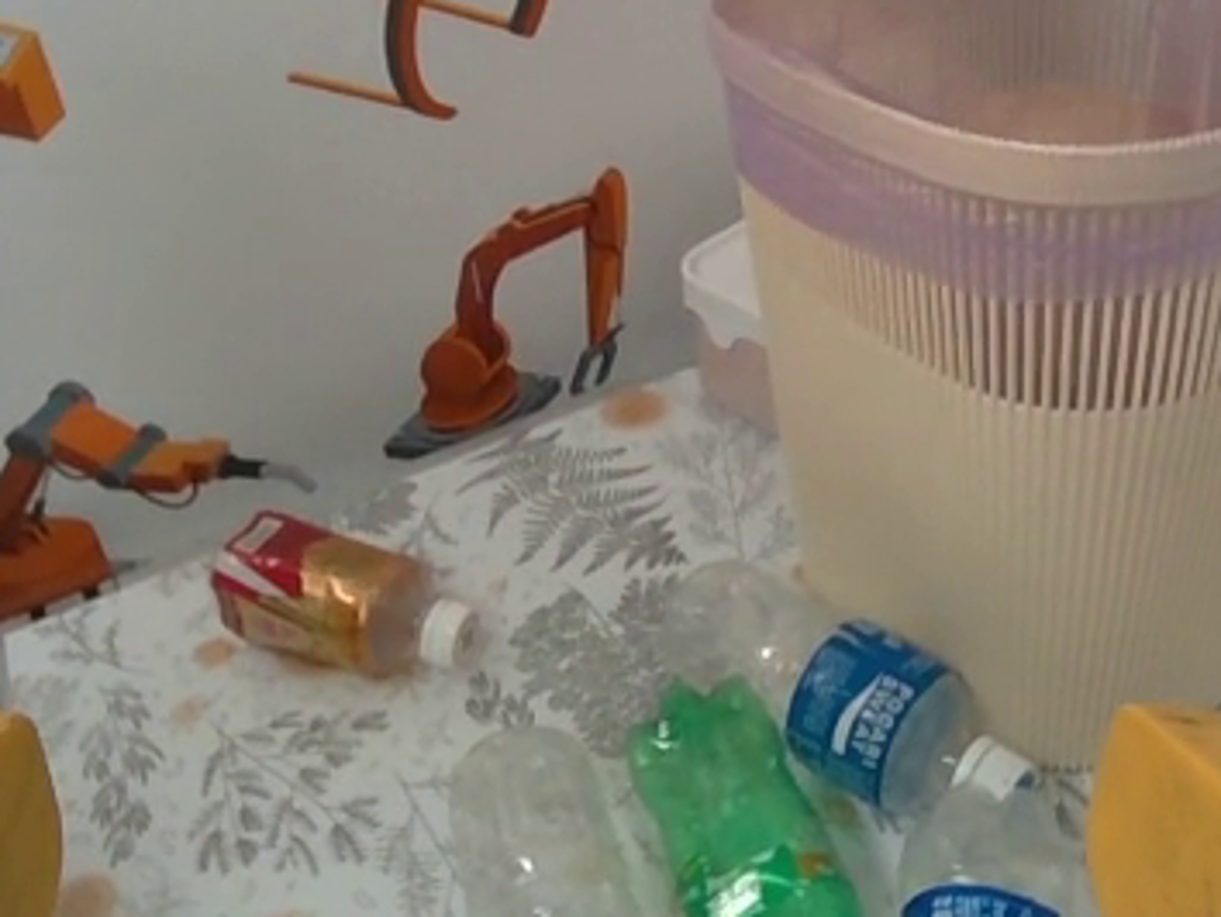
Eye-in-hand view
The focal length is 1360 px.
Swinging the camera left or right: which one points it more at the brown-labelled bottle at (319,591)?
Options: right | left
left

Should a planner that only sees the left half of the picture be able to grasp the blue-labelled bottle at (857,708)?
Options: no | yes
no

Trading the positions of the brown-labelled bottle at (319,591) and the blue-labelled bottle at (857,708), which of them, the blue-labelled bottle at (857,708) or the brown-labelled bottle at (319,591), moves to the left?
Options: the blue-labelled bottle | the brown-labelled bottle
the blue-labelled bottle

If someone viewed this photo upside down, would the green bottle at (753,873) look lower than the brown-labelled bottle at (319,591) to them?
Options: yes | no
no

